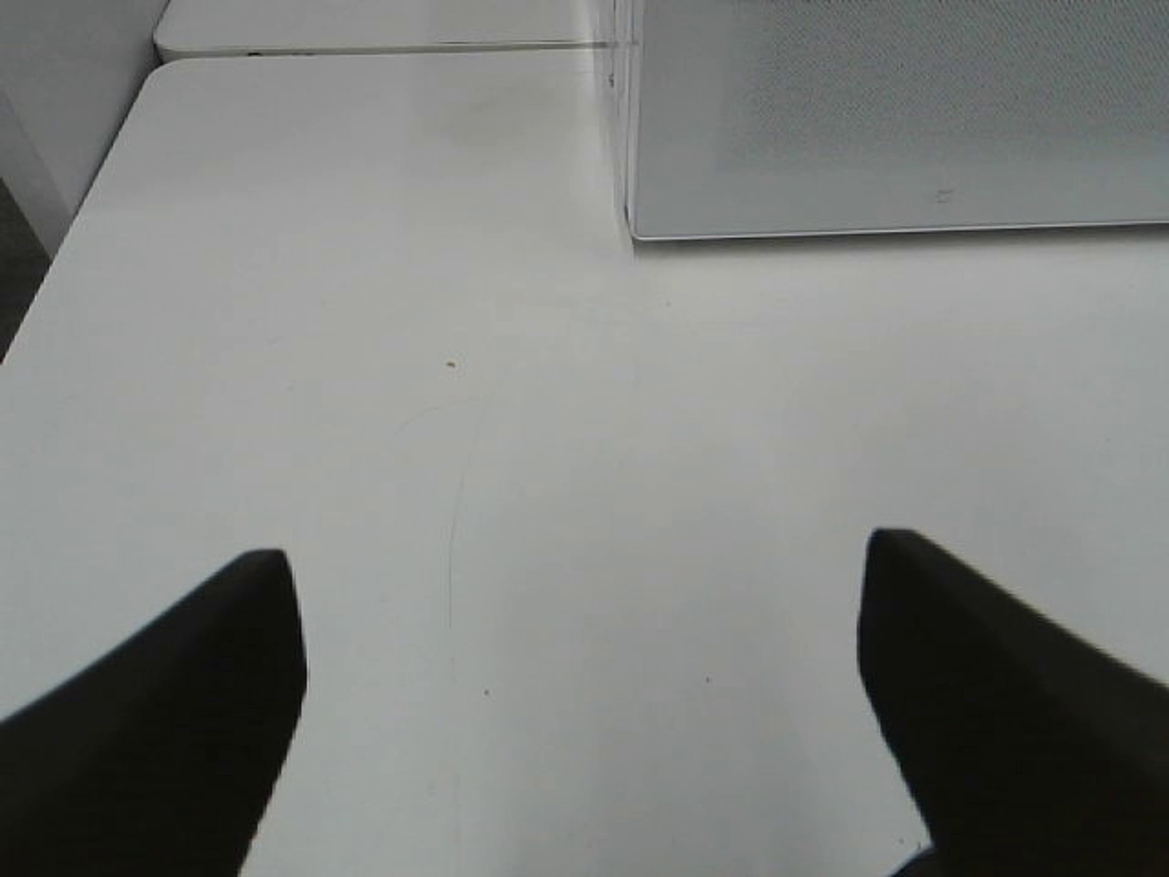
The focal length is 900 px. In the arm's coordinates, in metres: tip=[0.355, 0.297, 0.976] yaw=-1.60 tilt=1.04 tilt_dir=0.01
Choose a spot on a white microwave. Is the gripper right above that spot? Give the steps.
White microwave: pixel (773, 117)
Going straight down, the gripper lands: below the picture
Offset right in the picture ≈ 0.095 m
Offset up in the picture ≈ 0.356 m
Picture right, in the arm's axes = (cos(yaw), sin(yaw)) = (cos(-1.60), sin(-1.60)) = (-0.029, -1.000)
Picture up, in the arm's axes = (-sin(yaw), cos(yaw)) = (1.000, -0.029)
Move = offset right · picture right + offset up · picture up = 0.095 · (-0.029, -1.000) + 0.356 · (1.000, -0.029) = (0.353, -0.105) m
New position = tip + move = (0.355, 0.297) + (0.353, -0.105) = (0.708, 0.192) m
Length of the move = √(0.353² + (-0.105)²) = 0.368 m
Lined up (within 0.02 m)? 0.368 ≥ 0.02, so no
